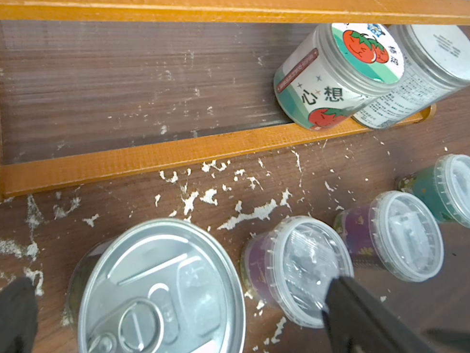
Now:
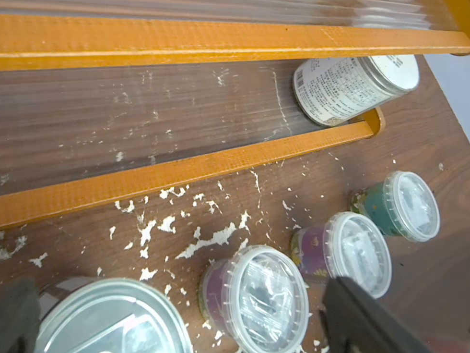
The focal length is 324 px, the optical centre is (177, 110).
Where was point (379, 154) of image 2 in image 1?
[429, 140]
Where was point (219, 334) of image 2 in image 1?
[261, 303]
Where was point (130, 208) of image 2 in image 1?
[173, 179]
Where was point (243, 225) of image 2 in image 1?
[285, 203]
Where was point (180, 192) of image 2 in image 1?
[221, 167]
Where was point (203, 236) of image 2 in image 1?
[244, 210]
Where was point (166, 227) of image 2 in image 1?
[208, 199]
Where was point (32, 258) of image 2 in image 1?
[85, 217]
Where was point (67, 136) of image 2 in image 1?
[115, 109]
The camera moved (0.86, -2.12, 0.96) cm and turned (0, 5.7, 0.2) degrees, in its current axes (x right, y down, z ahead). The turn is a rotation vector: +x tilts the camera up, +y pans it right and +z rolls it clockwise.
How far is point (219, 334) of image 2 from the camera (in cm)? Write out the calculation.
Same point in image 1: (261, 303)
Lens distortion: small, but non-square pixels can throw off triangulation
Depth: about 26.9 cm
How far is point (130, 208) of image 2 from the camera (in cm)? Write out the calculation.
Same point in image 1: (173, 179)
Lens distortion: small, but non-square pixels can throw off triangulation
Depth: about 27.6 cm
